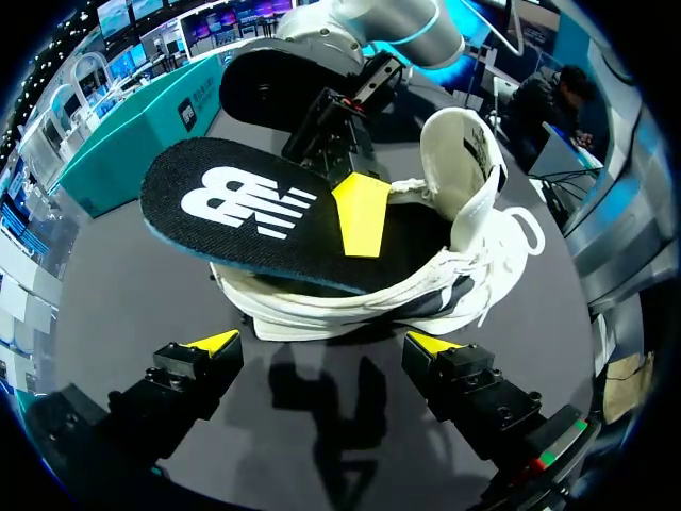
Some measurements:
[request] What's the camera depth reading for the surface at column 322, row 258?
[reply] 9.5 centimetres
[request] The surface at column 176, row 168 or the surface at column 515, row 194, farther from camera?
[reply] the surface at column 515, row 194
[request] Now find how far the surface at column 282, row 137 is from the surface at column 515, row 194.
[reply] 38.7 centimetres
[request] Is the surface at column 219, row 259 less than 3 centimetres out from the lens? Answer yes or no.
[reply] no
